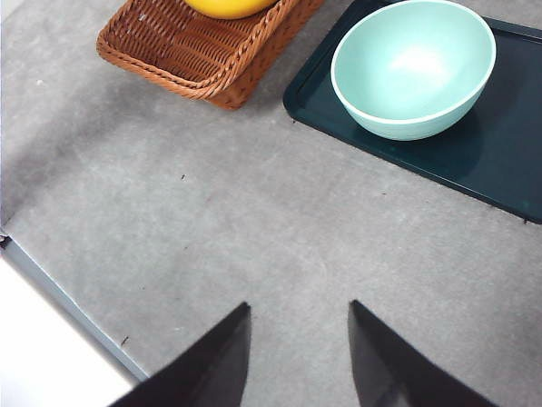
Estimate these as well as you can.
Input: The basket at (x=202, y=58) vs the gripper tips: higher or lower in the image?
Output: higher
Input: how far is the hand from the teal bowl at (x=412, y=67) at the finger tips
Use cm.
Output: about 31.2 cm
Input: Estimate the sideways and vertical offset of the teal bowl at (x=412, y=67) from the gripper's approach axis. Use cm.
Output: 10.3 cm right, 6.3 cm up
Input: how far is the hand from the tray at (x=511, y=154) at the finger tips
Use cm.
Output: about 26.5 cm
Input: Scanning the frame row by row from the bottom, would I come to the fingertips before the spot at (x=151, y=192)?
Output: yes
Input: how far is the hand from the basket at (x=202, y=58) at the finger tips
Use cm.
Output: about 41.0 cm
